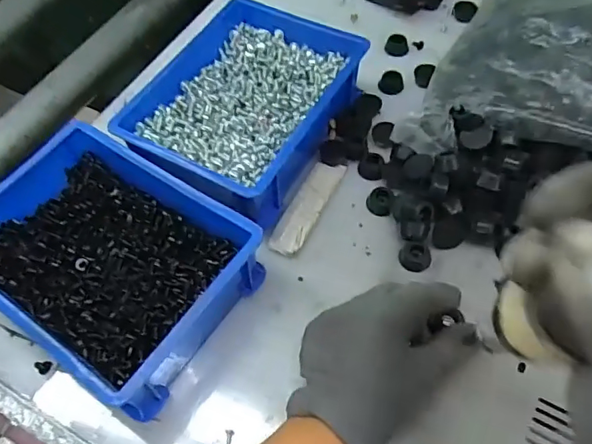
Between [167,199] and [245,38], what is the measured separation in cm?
18.8

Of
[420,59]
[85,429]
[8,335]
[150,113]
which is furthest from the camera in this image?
[420,59]

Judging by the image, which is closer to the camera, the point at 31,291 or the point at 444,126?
the point at 31,291

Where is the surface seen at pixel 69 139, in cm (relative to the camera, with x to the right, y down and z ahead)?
(-18.2, -6.7, 42.1)

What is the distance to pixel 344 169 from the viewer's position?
46.3cm

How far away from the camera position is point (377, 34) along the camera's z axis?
55.6 centimetres

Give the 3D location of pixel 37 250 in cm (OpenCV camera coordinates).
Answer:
(-19.4, 2.1, 39.4)

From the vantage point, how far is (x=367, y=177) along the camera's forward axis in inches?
17.93

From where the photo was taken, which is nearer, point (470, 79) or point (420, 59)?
point (470, 79)

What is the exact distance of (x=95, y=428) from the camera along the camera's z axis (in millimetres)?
355

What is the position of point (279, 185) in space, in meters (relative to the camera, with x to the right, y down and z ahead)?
(-0.013, -0.029, 0.410)

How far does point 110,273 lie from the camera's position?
0.40m

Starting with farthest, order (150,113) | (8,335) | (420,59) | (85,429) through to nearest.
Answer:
(420,59), (150,113), (8,335), (85,429)

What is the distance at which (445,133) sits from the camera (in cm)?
42.9

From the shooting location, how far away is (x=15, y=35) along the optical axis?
65.2 centimetres

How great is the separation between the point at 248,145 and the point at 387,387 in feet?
0.71

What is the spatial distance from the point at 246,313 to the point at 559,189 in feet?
0.85

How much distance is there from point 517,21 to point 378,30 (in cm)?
15.3

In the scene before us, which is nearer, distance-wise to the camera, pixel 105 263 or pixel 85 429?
pixel 85 429

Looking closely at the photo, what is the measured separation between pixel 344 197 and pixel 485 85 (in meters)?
0.15

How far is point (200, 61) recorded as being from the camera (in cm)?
48.3

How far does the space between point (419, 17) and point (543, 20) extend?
0.514 ft

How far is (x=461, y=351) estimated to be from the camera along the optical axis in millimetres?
340
